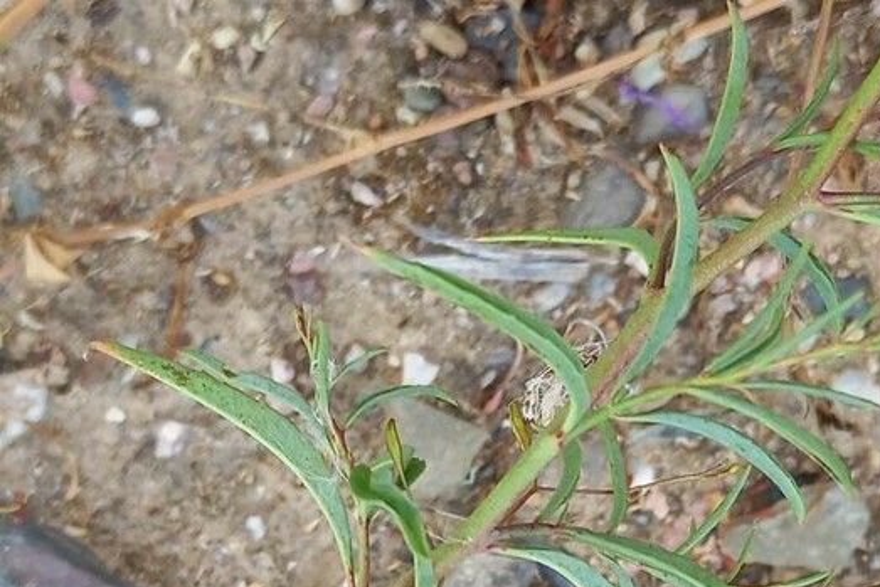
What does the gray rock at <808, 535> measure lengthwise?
31 millimeters.
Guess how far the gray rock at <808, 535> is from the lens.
401 millimeters.
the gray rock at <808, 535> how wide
14 millimeters.
